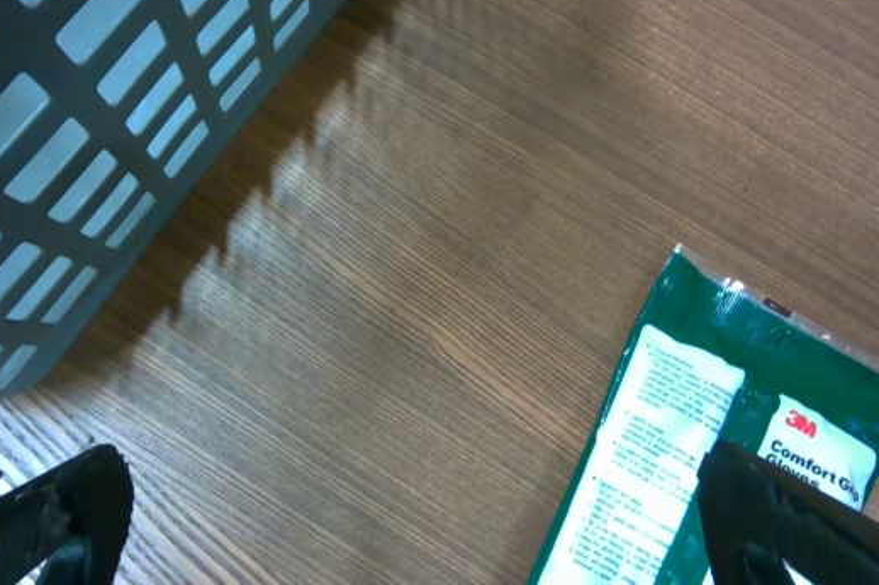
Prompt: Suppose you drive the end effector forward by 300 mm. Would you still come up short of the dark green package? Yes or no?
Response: No.

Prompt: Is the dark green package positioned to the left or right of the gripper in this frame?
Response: Right.

